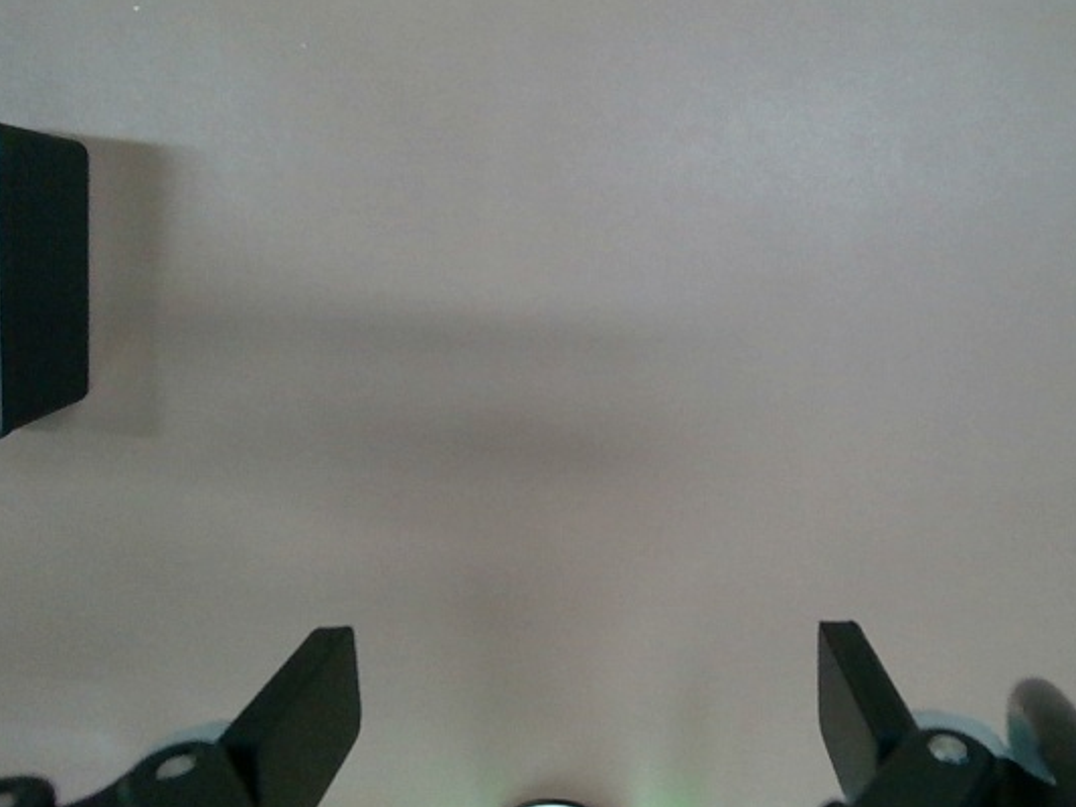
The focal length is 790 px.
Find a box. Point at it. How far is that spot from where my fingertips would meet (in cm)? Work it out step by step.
Where the fingertips would meet: at (588, 636), depth ~ 16.4 cm
Box: at (31, 278), depth ~ 59.0 cm
Forward = object depth - fingertip depth = 59.0 - 16.4 = 42.6 cm
Right of the fingertips ~ -45.3 cm
Down from the fingertips ~ -11.5 cm
Distance = sqrt(forward**2 + right**2 + down**2) = sqrt(42.6**2 + (-45.3)**2 + (-11.5)**2) = 63.2 cm
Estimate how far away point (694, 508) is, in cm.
67.4
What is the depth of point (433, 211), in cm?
64.2
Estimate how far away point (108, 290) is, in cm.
66.8
